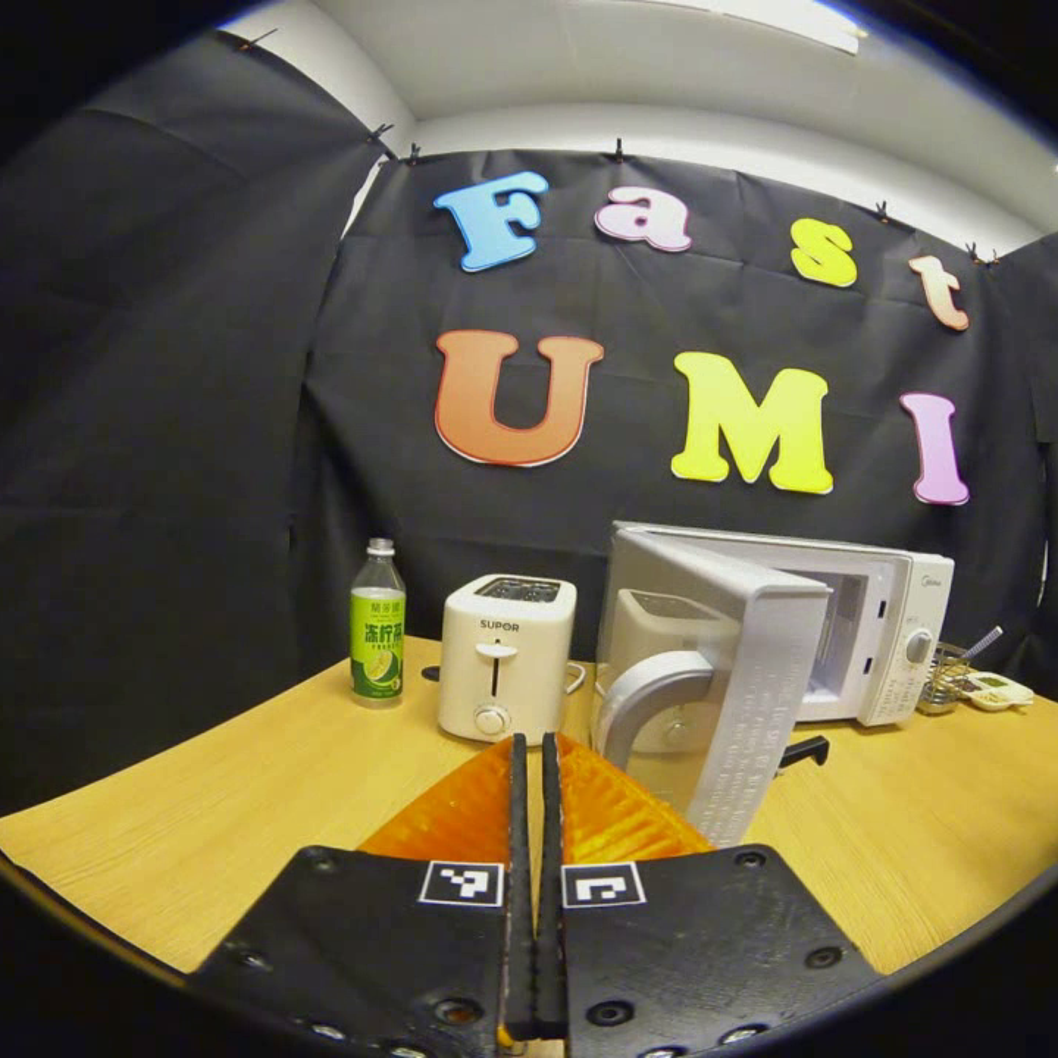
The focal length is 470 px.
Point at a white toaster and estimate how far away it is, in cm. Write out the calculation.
Location: (506, 612)
Edges: (442, 651), (566, 666)
Size in pixels = sqrt((566 - 442)**2 + (666 - 651)**2) = 125 px
Physical size ~ 11.2 cm
Depth = focal length * physical size / size in pixels = 470 * 11.2 / 125 = 42.1 cm
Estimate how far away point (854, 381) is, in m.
0.776
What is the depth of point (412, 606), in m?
0.787
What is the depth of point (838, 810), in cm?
27.3
